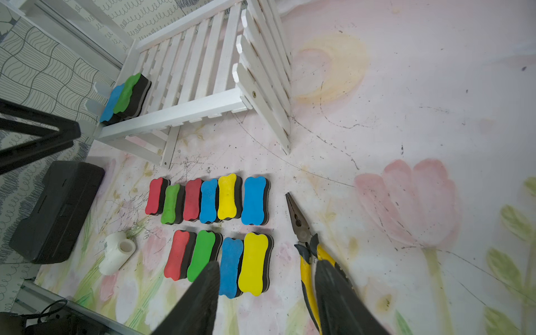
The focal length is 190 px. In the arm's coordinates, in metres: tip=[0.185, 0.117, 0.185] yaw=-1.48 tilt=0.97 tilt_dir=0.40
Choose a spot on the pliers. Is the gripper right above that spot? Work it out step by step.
Pliers: pixel (310, 247)
Where the gripper would land: (320, 264)
Gap right in the picture ≈ -0.008 m
Gap up in the picture ≈ 0.019 m
Picture right, in the arm's axes = (cos(yaw), sin(yaw)) = (cos(-1.48), sin(-1.48)) = (0.091, -0.996)
Picture up, in the arm's axes = (-sin(yaw), cos(yaw)) = (0.996, 0.091)
Move = gap right × picture right + gap up × picture up = -0.008 × (0.091, -0.996) + 0.019 × (0.996, 0.091) = (0.018, 0.010) m
Target = tip + move = (0.185, 0.117) + (0.018, 0.010) = (0.203, 0.127) m
Distance to move = √(0.018² + 0.010²) = 0.021 m
Lined up (within 0.02 m)? 0.021 ≥ 0.02, so no
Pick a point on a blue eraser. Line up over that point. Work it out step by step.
Blue eraser: pixel (233, 246)
Where the gripper would land: (320, 264)
Gap right in the picture ≈ -0.122 m
Gap up in the picture ≈ 0.021 m
Picture right, in the arm's axes = (cos(yaw), sin(yaw)) = (cos(-1.48), sin(-1.48)) = (0.091, -0.996)
Picture up, in the arm's axes = (-sin(yaw), cos(yaw)) = (0.996, 0.091)
Move = gap right × picture right + gap up × picture up = -0.122 × (0.091, -0.996) + 0.021 × (0.996, 0.091) = (0.010, 0.123) m
Target = tip + move = (0.185, 0.117) + (0.010, 0.123) = (0.195, 0.240) m
Distance to move = √(0.010² + 0.123²) = 0.123 m
Already lined up (within 0.02 m)? 0.123 ≥ 0.02, so no
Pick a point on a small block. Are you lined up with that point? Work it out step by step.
Small block: pixel (159, 184)
Where the gripper would land: (320, 264)
Gap right in the picture ≈ -0.312 m
Gap up in the picture ≈ 0.134 m
Picture right, in the arm's axes = (cos(yaw), sin(yaw)) = (cos(-1.48), sin(-1.48)) = (0.091, -0.996)
Picture up, in the arm's axes = (-sin(yaw), cos(yaw)) = (0.996, 0.091)
Move = gap right × picture right + gap up × picture up = -0.312 × (0.091, -0.996) + 0.134 × (0.996, 0.091) = (0.105, 0.323) m
Target = tip + move = (0.185, 0.117) + (0.105, 0.323) = (0.290, 0.440) m
Distance to move = √(0.105² + 0.323²) = 0.340 m
Lined up (within 0.02 m)? 0.340 ≥ 0.02, so no
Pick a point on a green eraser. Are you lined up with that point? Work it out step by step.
Green eraser: pixel (123, 100)
Where the gripper would land: (320, 264)
Gap right in the picture ≈ -0.250 m
Gap up in the picture ≈ 0.209 m
Picture right, in the arm's axes = (cos(yaw), sin(yaw)) = (cos(-1.48), sin(-1.48)) = (0.091, -0.996)
Picture up, in the arm's axes = (-sin(yaw), cos(yaw)) = (0.996, 0.091)
Move = gap right × picture right + gap up × picture up = -0.250 × (0.091, -0.996) + 0.209 × (0.996, 0.091) = (0.185, 0.268) m
Target = tip + move = (0.185, 0.117) + (0.185, 0.268) = (0.370, 0.385) m
Distance to move = √(0.185² + 0.268²) = 0.326 m
Lined up (within 0.02 m)? 0.326 ≥ 0.02, so no
